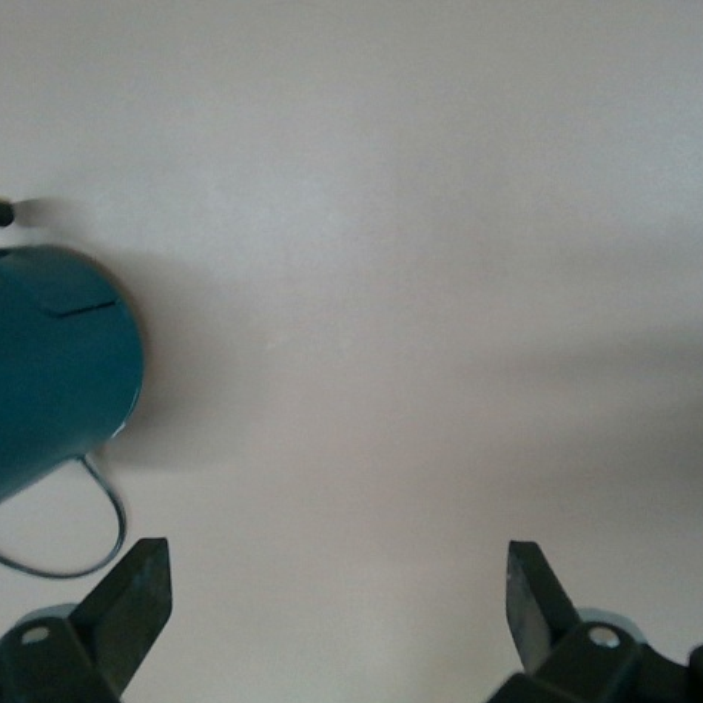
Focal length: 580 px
Left/right offset of the teal drum seen at (0, 385) with respect to the end effector in cm?
Looks like 26.5 centimetres to the left.
If we only count the gripper's forward direction, how far is the teal drum seen at (0, 385) from the fingertips in cm?
Roughly 25.6 centimetres.
In the wrist cam view, is the teal drum seen at (0, 385) up or down from where the gripper points, and by how much in cm?
Estimate: 2.2 centimetres up.
